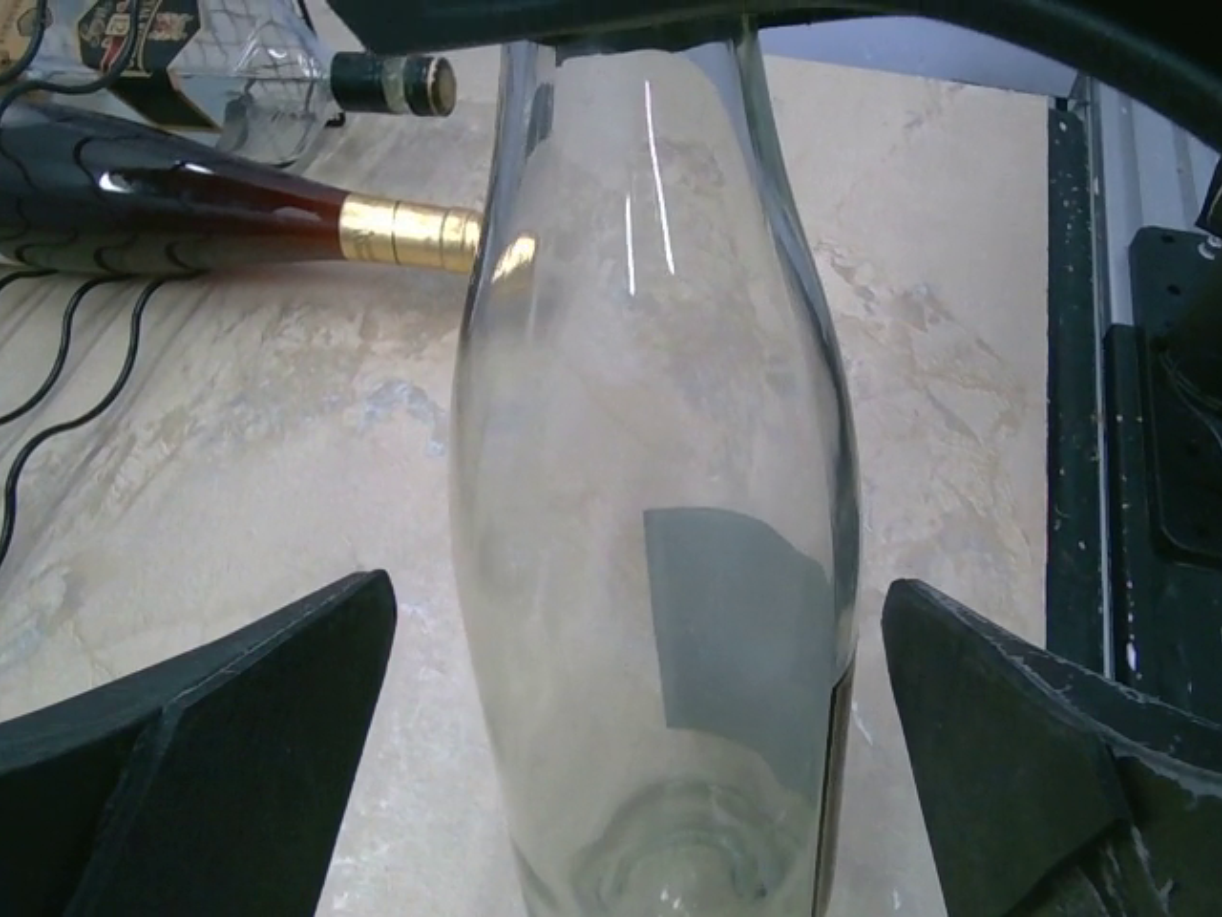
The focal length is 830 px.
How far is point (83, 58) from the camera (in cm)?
40.1
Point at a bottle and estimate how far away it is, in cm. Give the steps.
Pixel: (107, 199)
Edges: (161, 274), (178, 138)
Size in the image = sqrt((178 - 161)**2 + (274 - 138)**2) = 137 px
Real size ~ 6.3 cm
Depth = focal length * real size / size in the image = 830 * 6.3 / 137 = 38.2 cm
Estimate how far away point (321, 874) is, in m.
0.12
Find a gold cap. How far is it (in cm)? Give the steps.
Pixel: (394, 230)
Edges: (405, 265), (413, 202)
Size in the image = sqrt((413 - 405)**2 + (265 - 202)**2) = 64 px
Real size ~ 2.8 cm
Depth = focal length * real size / size in the image = 830 * 2.8 / 64 = 36.3 cm
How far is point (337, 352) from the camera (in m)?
0.38
